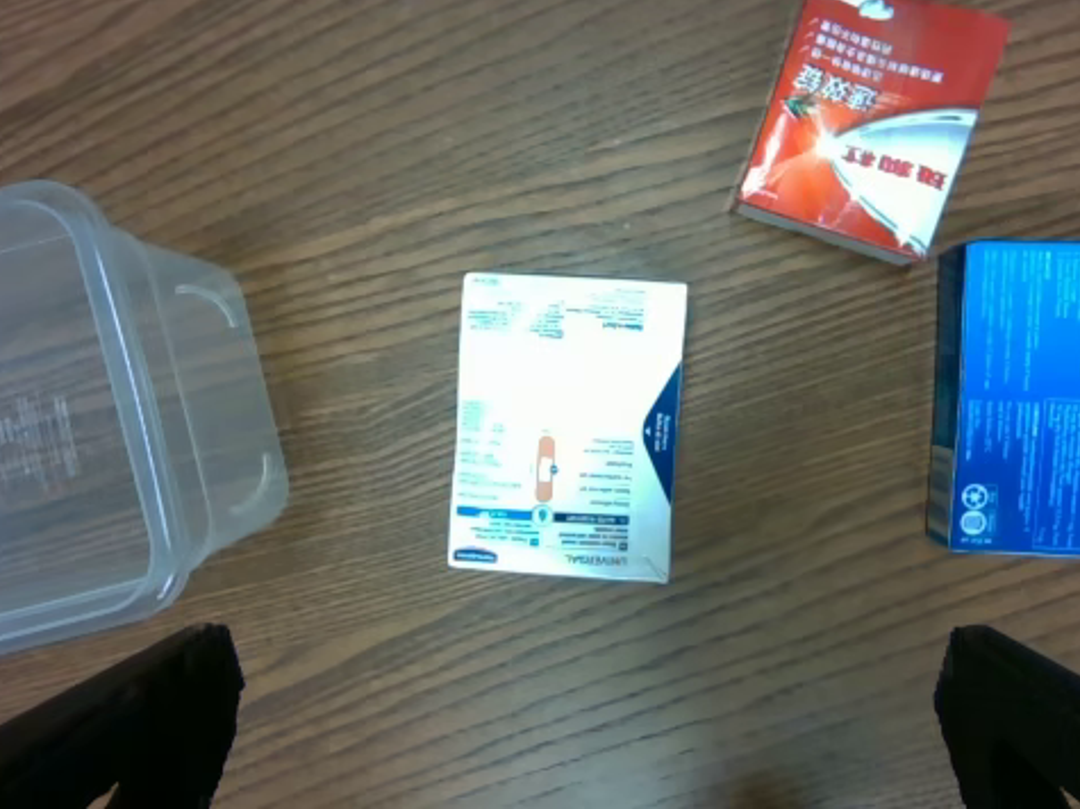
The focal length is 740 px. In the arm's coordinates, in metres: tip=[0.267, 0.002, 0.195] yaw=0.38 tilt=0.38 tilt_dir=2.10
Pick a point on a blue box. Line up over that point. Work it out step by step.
Blue box: pixel (1072, 319)
Going straight down, the gripper lands at: (606, 471)
Error right in the picture: about 0.162 m
Error up in the picture: about 0.056 m
Picture right, in the arm's axes = (cos(yaw), sin(yaw)) = (cos(0.38), sin(0.38)) = (0.929, 0.371)
Picture up, in the arm's axes = (-sin(yaw), cos(yaw)) = (-0.371, 0.929)
Move = error right * picture right + error up * picture up = 0.162 * (0.929, 0.371) + 0.056 * (-0.371, 0.929) = (0.130, 0.112) m
Goal = tip + move = (0.267, 0.002) + (0.130, 0.112) = (0.397, 0.114) m
Length of the move = sqrt(0.130^2 + 0.112^2) = 0.172 m
Already lined up (within 0.02 m)? 0.172 >= 0.02, so no
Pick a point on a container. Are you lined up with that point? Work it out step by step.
Container: pixel (71, 466)
Going straight down, the gripper lands at: (606, 471)
Error right in the picture: about -0.235 m
Error up in the picture: about -0.009 m
Picture right, in the arm's axes = (cos(yaw), sin(yaw)) = (cos(0.38), sin(0.38)) = (0.929, 0.371)
Picture up, in the arm's axes = (-sin(yaw), cos(yaw)) = (-0.371, 0.929)
Move = error right * picture right + error up * picture up = -0.235 * (0.929, 0.371) + (-0.009) * (-0.371, 0.929) = (-0.215, -0.096) m
Goal = tip + move = (0.267, 0.002) + (-0.215, -0.096) = (0.052, -0.094) m
Length of the move = sqrt((-0.215)^2 + (-0.096)^2) = 0.235 m
Lined up (within 0.02 m)? 0.235 >= 0.02, so no
